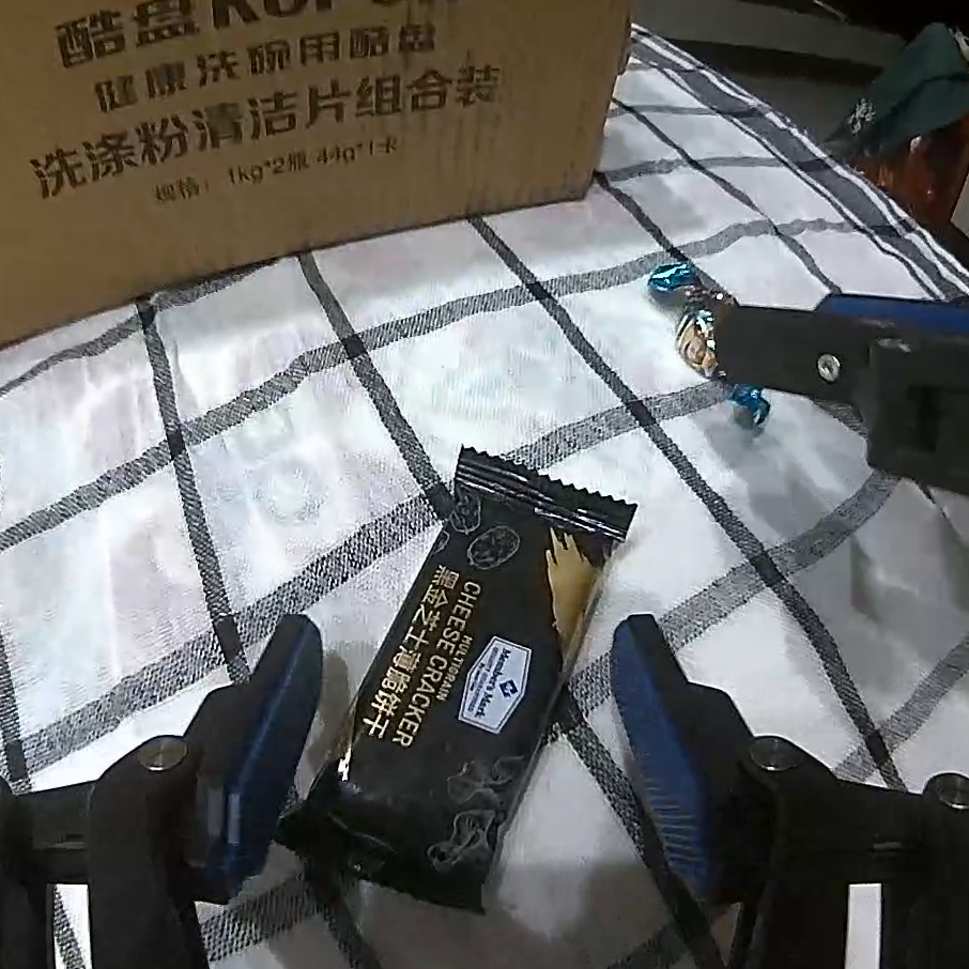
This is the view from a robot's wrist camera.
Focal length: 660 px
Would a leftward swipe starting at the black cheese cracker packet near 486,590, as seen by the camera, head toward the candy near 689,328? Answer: no
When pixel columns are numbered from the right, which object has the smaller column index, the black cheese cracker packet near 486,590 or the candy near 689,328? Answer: the candy
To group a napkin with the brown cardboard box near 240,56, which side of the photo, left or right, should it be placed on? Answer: left
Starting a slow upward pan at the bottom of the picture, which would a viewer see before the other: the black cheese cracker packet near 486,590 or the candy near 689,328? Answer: the black cheese cracker packet
